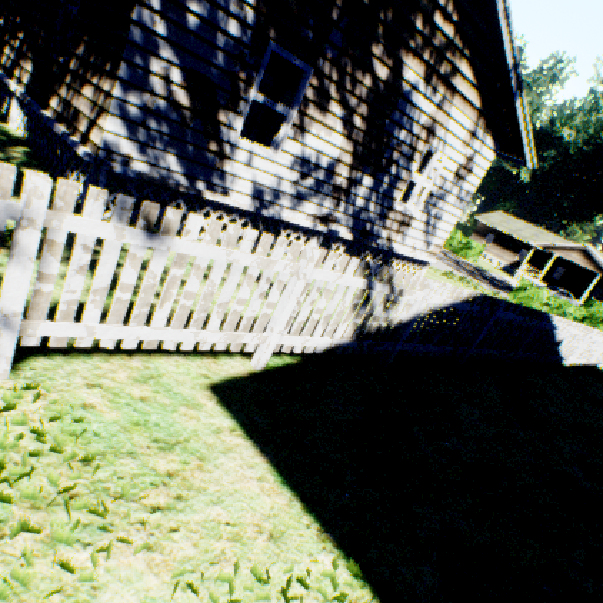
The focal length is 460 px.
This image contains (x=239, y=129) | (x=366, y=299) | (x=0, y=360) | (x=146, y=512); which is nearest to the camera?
(x=146, y=512)

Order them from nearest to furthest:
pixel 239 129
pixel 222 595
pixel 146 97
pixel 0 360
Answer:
1. pixel 222 595
2. pixel 0 360
3. pixel 146 97
4. pixel 239 129

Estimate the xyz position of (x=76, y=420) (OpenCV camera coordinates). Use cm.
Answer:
(-155, 82, 299)

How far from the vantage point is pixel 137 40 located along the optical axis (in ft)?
20.5

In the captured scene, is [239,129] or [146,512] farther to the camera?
[239,129]

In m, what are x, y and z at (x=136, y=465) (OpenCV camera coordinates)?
(-1.10, 1.09, 2.89)

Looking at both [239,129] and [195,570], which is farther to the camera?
[239,129]

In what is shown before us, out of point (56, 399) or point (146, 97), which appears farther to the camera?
point (146, 97)

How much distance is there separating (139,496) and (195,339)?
5.47ft

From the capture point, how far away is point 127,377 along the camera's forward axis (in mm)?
3711

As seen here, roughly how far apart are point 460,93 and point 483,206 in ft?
255

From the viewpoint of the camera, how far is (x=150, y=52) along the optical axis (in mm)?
6420

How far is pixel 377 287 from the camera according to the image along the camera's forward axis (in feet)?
18.1

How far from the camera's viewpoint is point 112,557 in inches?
88.4

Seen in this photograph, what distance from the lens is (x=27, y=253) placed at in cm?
280

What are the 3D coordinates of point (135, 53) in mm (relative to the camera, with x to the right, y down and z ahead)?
(-2254, -3300, 6305)

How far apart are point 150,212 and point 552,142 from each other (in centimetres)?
8266

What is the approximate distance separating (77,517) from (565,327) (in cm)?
1193

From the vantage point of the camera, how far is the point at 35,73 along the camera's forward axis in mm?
8873

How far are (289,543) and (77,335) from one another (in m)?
2.13

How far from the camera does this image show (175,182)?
7475mm

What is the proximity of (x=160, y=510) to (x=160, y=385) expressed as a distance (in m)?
1.35

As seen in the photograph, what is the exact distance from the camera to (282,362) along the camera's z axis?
17.2 feet
